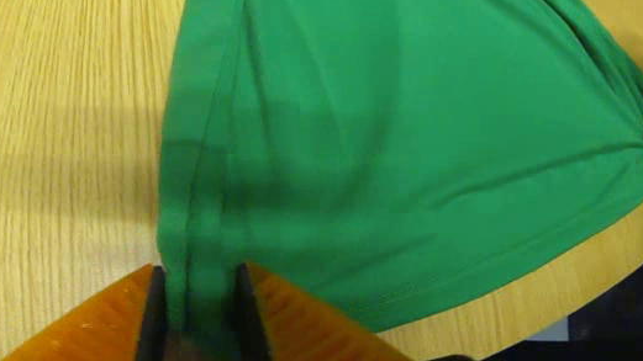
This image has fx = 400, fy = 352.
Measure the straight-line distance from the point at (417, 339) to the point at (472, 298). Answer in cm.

3.3

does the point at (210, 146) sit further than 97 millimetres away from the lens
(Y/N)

Y

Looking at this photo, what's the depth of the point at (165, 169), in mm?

146

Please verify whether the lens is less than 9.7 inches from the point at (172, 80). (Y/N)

Y

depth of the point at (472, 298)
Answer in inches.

6.7

